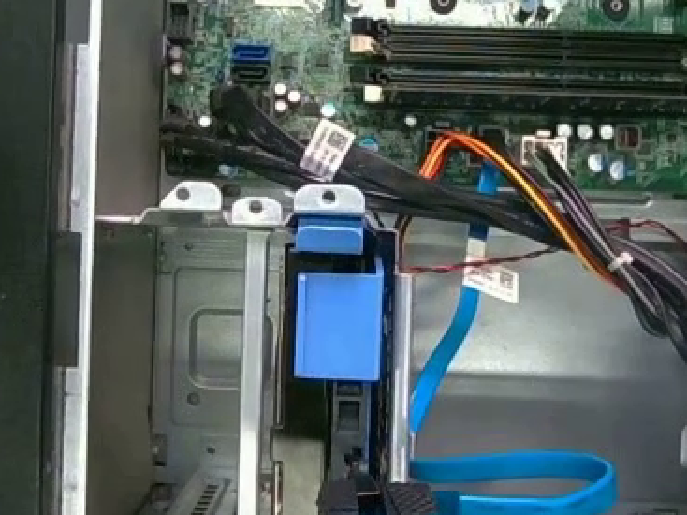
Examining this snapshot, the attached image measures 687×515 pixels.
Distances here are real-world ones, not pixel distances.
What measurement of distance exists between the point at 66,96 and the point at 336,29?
17.5cm

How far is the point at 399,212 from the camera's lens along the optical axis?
26.9 cm

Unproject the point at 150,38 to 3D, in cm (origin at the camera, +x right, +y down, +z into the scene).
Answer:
(-7.8, -8.9, 29.5)

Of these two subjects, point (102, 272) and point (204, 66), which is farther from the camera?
point (204, 66)

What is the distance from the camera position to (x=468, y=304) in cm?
27.5

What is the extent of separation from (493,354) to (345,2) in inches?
6.80

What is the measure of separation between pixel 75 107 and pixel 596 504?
6.71 inches

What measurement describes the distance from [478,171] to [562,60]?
2.33 inches

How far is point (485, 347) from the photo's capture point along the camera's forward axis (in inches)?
13.64

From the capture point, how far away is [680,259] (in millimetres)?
334

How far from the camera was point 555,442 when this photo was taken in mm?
346

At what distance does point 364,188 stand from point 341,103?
0.076 m

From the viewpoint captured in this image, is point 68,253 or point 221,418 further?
point 221,418

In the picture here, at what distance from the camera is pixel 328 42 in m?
0.323

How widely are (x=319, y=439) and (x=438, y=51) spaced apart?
0.188 m

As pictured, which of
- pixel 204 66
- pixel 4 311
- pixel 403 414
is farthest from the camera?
pixel 204 66

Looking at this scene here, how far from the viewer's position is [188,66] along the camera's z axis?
32.0cm

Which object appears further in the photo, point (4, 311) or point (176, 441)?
point (176, 441)

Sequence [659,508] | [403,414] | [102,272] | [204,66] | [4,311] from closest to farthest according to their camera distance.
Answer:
[4,311] < [403,414] < [102,272] < [204,66] < [659,508]

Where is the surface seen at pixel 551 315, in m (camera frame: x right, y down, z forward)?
(0.096, 0.027, 0.346)

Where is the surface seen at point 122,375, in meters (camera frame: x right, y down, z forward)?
(-0.084, 0.045, 0.281)

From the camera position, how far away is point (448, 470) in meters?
0.242

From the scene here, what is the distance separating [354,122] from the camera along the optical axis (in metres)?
0.323
